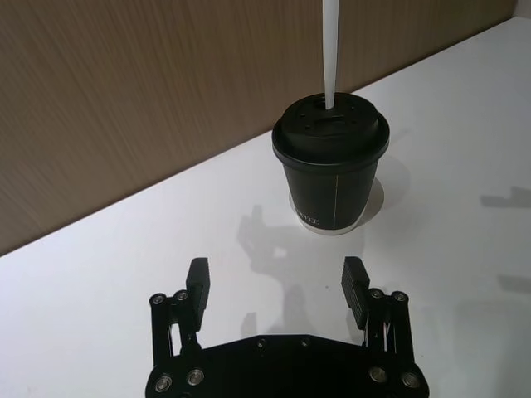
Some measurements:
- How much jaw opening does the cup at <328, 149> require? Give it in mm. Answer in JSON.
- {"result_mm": 90}
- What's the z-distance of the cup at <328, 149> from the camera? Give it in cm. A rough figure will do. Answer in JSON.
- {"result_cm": 23}
